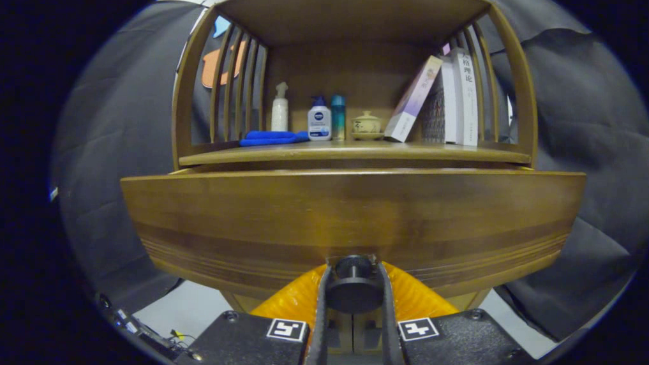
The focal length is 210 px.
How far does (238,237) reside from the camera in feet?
0.48

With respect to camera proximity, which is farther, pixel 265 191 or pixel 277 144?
pixel 277 144

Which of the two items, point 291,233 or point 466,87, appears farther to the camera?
point 466,87

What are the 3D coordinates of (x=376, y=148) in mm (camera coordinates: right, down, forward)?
(58, -44, 223)

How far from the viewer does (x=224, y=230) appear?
14.7cm

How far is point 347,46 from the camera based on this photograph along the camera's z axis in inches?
18.71

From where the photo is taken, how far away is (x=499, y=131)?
26.7 centimetres

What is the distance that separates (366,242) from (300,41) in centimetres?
64.1

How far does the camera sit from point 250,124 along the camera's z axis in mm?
490

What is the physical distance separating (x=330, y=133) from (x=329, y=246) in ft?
1.44

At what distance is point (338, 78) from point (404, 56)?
0.22 meters

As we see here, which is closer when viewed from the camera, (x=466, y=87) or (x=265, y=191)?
(x=265, y=191)

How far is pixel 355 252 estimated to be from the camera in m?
0.14

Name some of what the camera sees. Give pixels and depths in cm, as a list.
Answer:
- blue cloth [272, 138]: 43.8 cm
- drawer [351, 221]: 13.1 cm
- wooden cabinet [351, 80]: 50.7 cm
- white spray bottle [279, 108]: 51.0 cm
- lid [367, 117]: 46.9 cm
- round dark knob [353, 283]: 9.9 cm

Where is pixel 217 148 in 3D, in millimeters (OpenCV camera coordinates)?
(-216, -75, 363)

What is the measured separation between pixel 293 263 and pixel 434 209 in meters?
0.11

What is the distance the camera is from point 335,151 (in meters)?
0.23

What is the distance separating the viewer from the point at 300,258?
14.3cm
